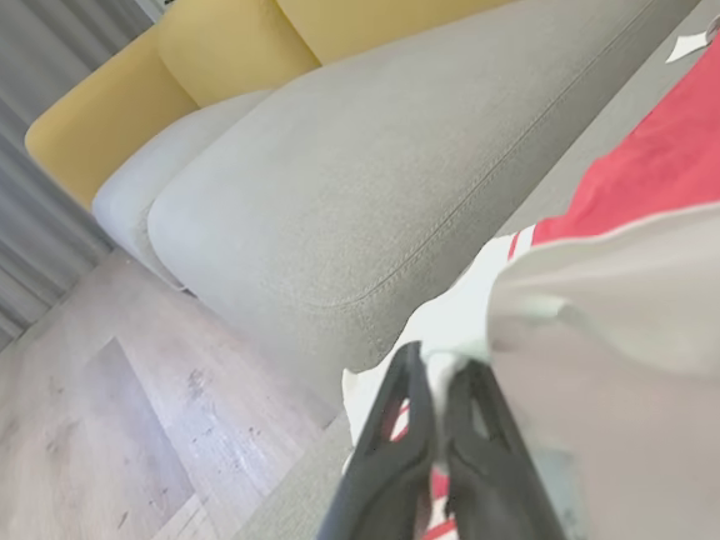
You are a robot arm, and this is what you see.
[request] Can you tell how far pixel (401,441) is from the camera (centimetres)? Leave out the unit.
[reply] 7.9
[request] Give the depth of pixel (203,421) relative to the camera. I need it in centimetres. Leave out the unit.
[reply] 127.8
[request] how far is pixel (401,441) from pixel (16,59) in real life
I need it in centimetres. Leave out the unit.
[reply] 356.4
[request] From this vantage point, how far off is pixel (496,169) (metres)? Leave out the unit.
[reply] 0.523
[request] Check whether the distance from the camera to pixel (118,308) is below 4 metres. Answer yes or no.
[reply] Yes.
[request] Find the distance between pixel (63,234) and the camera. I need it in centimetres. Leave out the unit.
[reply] 326.4
